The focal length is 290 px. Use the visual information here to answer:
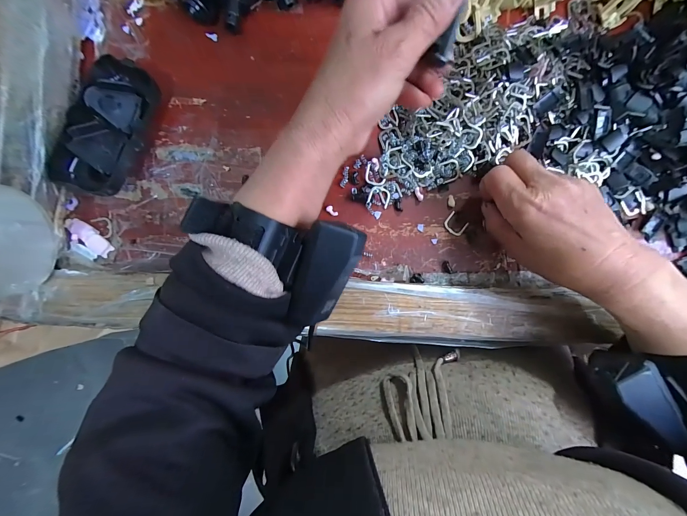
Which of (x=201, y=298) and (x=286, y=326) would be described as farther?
(x=286, y=326)

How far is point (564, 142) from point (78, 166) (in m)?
0.416

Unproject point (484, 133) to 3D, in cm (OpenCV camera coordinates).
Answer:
(12.3, -10.8, 25.1)

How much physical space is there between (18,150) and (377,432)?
0.352 m

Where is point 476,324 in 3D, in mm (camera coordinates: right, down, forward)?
(109, 54, 236)

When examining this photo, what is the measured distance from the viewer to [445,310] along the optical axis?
0.237 m

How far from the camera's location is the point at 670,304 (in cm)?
17.1

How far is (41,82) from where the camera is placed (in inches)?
9.01

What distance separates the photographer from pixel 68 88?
247mm

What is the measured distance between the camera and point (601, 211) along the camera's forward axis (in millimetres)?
189

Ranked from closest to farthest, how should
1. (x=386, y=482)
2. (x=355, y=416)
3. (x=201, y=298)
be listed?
(x=386, y=482) → (x=201, y=298) → (x=355, y=416)

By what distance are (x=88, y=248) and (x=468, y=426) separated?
332 mm

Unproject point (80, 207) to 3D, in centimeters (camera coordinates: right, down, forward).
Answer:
(-23.3, -4.5, 25.7)

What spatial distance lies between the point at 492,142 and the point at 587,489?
0.239 metres

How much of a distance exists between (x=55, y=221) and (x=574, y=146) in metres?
0.441

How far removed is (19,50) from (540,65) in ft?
1.360

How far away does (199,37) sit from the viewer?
0.845 ft

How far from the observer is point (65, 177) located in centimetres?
23.6

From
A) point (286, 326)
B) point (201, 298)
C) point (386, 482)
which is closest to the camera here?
point (386, 482)

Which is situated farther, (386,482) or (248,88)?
(248,88)

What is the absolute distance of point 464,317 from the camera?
0.237 metres

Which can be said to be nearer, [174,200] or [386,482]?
[386,482]

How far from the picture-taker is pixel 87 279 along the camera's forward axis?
0.240m
